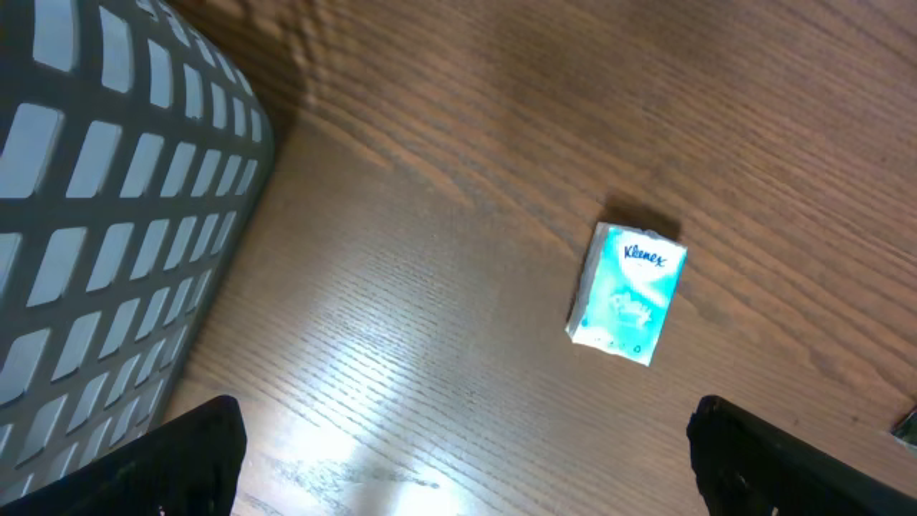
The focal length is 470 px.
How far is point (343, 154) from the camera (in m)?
0.302
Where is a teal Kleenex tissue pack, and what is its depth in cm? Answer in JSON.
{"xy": [635, 260], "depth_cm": 27.2}
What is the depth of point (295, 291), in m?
0.312
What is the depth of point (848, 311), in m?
0.300
